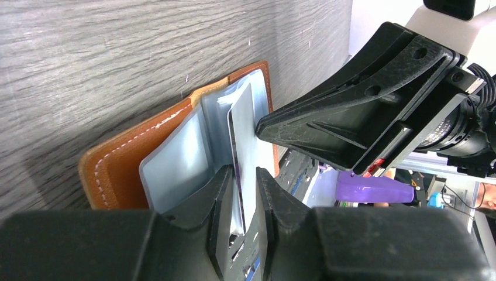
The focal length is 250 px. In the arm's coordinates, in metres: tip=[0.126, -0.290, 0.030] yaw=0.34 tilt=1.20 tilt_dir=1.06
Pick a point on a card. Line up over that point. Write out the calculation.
Card: pixel (240, 129)
Spot straight below the gripper: (239, 171)
Offset right in the picture ~ 0.005 m
Offset up in the picture ~ 0.025 m
Picture right, in the arm's axes = (cos(yaw), sin(yaw)) = (cos(0.34), sin(0.34)) = (0.943, 0.333)
Picture up, in the arm's axes = (-sin(yaw), cos(yaw)) = (-0.333, 0.943)
Move = offset right * picture right + offset up * picture up = 0.005 * (0.943, 0.333) + 0.025 * (-0.333, 0.943) = (-0.004, 0.025) m
Goal = tip + move = (0.126, -0.290) + (-0.004, 0.025) = (0.122, -0.265) m
Length of the move = sqrt((-0.004)**2 + 0.025**2) = 0.025 m
Lined up already (within 0.02 m)? 0.025 >= 0.02, so no
